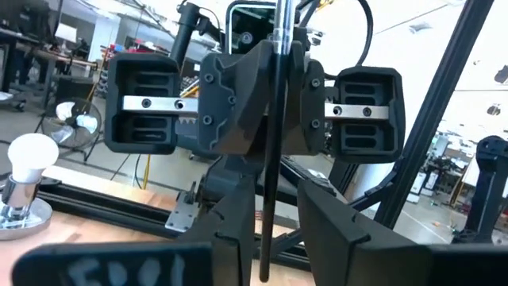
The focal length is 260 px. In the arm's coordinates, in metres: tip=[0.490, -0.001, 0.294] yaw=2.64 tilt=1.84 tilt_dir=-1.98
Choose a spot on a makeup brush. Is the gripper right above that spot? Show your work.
Makeup brush: pixel (270, 183)
Where the gripper would land: (280, 190)
Gap right in the picture ≈ -0.005 m
Gap up in the picture ≈ 0.004 m
Picture right, in the arm's axes = (cos(yaw), sin(yaw)) = (cos(2.64), sin(2.64)) = (-0.877, 0.481)
Picture up, in the arm's axes = (-sin(yaw), cos(yaw)) = (-0.481, -0.877)
Move = gap right × picture right + gap up × picture up = -0.005 × (-0.877, 0.481) + 0.004 × (-0.481, -0.877) = (0.002, -0.006) m
New position = tip + move = (0.490, -0.001) + (0.002, -0.006) = (0.492, -0.007) m
Distance to move = √(0.002² + (-0.006)²) = 0.006 m
Lined up (within 0.02 m)? 0.006 < 0.02, so yes
